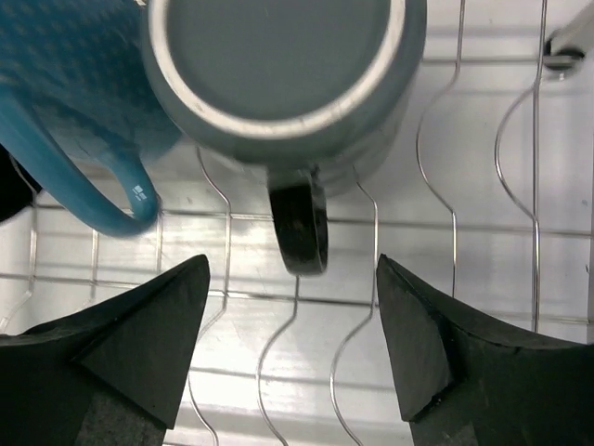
Measured point to point, pixel x=416, y=37 and the dark mug located at x=278, y=56 are 38 millimeters apart.
Between the teal mug located at x=65, y=85 and the dark mug located at x=278, y=56, the one lying at greater depth is the teal mug.
The 3D distance between pixel x=504, y=304 and the teal mug located at x=65, y=85 comes to 242 millimeters.
The range offset of pixel x=570, y=32 beyond pixel x=405, y=346 is 92 millimeters.
